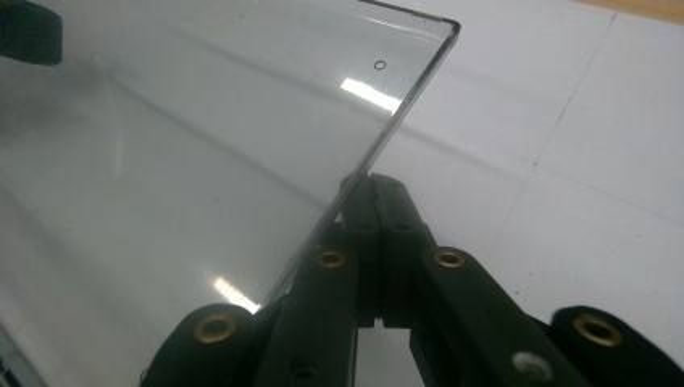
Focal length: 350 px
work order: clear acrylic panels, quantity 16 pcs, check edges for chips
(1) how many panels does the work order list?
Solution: it lists 16 pcs.
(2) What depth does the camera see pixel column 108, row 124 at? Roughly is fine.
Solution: around 18 centimetres
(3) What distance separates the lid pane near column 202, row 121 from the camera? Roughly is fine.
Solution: around 18 centimetres
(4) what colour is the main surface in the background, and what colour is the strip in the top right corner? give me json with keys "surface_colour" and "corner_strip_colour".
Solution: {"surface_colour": "white", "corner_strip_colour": "light brown"}
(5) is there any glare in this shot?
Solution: yes, there are a couple of bright white reflections on the see-through sheet.
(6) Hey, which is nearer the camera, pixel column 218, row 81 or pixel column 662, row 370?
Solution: pixel column 662, row 370
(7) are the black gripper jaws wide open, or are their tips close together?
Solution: the tips of the jaws are close together, right by the edge of the panel.
